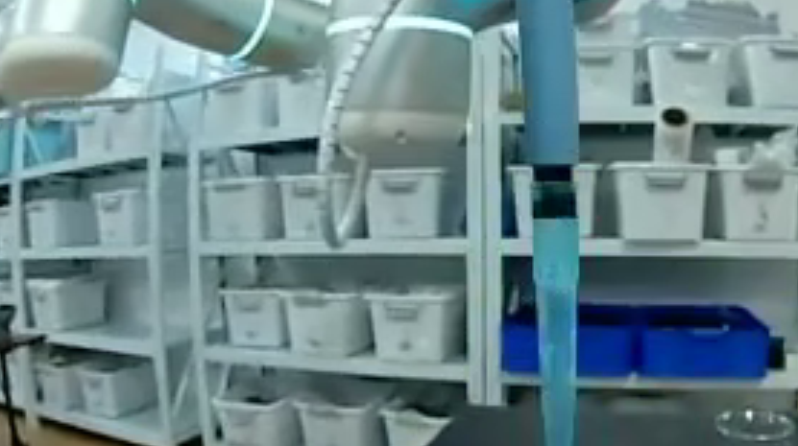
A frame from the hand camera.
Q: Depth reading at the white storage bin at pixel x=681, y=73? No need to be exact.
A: 1.79 m
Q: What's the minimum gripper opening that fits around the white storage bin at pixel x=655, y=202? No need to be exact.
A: 0.26 m
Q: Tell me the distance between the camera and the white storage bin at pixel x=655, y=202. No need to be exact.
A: 1.74 m
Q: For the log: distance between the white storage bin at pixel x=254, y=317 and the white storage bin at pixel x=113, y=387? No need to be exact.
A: 0.99 m
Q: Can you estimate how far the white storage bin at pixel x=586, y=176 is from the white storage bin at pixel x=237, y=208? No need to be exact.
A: 1.29 m
